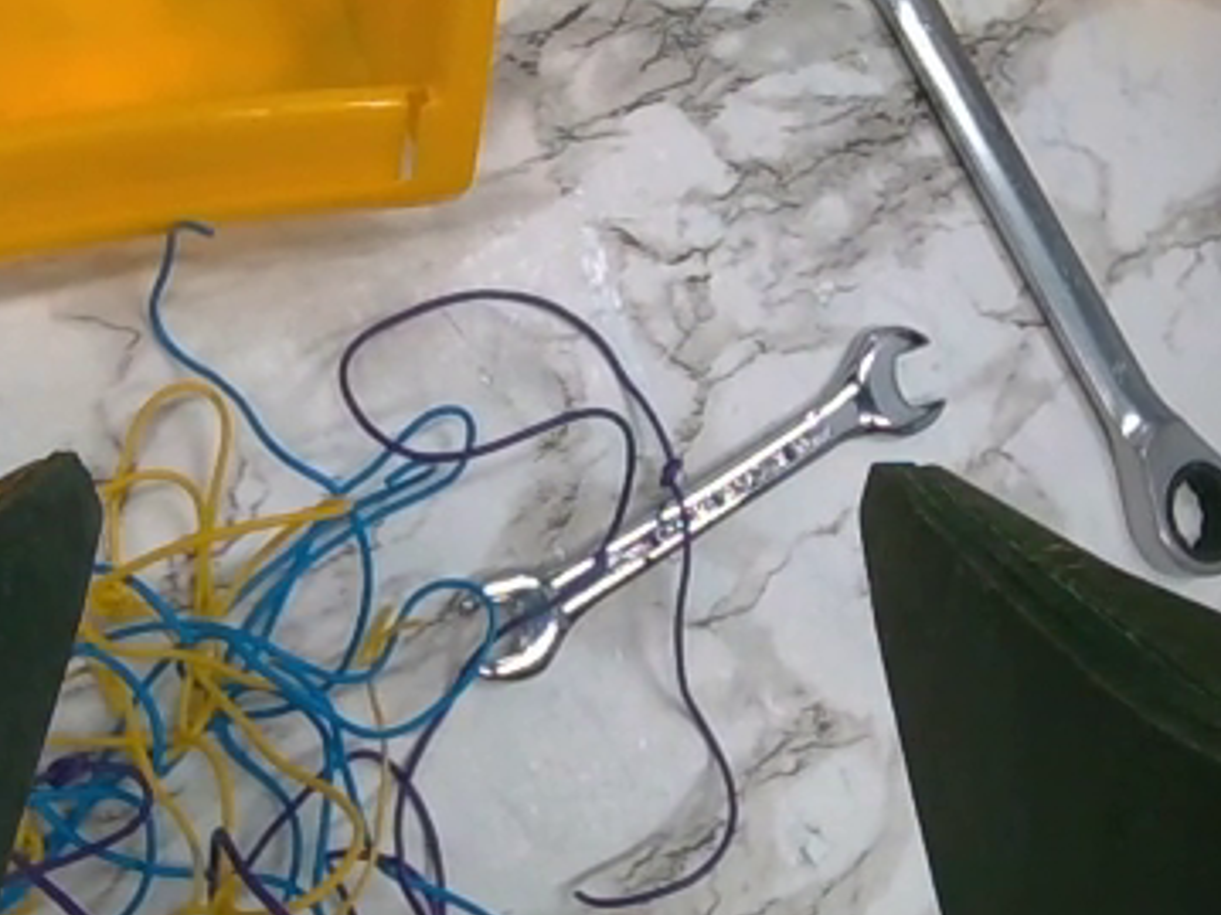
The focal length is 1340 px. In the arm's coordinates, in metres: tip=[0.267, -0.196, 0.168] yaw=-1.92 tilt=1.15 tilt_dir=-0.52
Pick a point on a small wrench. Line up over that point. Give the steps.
Small wrench: at (862, 403)
Where the gripper would land: (266, 580)
Offset right in the picture ≈ 0.152 m
Offset up in the picture ≈ 0.048 m
Picture right, in the arm's axes = (cos(yaw), sin(yaw)) = (cos(-1.92), sin(-1.92)) = (-0.342, -0.940)
Picture up, in the arm's axes = (-sin(yaw), cos(yaw)) = (0.940, -0.342)
Move = offset right × picture right + offset up × picture up = 0.152 × (-0.342, -0.940) + 0.048 × (0.940, -0.342) = (-0.007, -0.159) m
Goal = tip + move = (0.267, -0.196) + (-0.007, -0.159) = (0.260, -0.355) m
Length of the move = √((-0.007)² + (-0.159)²) = 0.159 m
Lined up already (within 0.02 m)? 0.159 ≥ 0.02, so no
